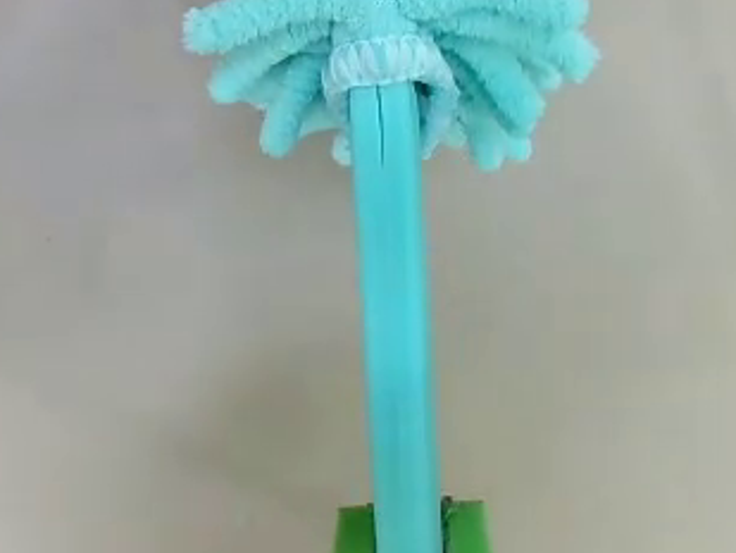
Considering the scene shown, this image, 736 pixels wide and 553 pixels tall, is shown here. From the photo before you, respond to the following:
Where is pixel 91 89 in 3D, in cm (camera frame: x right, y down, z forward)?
(-9.1, -6.2, 27.1)

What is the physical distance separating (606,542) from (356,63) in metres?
0.25

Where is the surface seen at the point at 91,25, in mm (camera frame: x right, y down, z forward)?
(-90, -83, 267)

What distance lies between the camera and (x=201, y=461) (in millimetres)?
293

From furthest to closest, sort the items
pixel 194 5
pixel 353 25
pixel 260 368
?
pixel 260 368 > pixel 194 5 > pixel 353 25

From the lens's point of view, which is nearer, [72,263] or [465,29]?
[465,29]

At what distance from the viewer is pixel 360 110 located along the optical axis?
11.7 cm

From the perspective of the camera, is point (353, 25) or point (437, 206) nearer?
point (353, 25)

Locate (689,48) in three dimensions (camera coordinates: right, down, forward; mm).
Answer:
(112, -80, 282)

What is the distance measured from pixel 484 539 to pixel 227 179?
0.18 metres

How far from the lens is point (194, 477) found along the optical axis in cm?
29.4

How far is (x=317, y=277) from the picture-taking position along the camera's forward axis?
0.937 feet

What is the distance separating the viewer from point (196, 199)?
0.28 m

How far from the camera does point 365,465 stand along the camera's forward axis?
29.7 cm

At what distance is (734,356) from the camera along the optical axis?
301 mm

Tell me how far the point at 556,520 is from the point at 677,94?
0.16 m

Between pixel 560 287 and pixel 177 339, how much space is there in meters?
0.13

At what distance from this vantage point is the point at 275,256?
11.16 inches

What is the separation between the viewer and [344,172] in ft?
0.92

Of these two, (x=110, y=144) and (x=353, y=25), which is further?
(x=110, y=144)

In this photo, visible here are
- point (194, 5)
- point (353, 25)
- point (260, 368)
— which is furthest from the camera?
point (260, 368)

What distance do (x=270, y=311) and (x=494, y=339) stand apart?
0.251ft

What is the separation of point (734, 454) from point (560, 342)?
3.42 inches
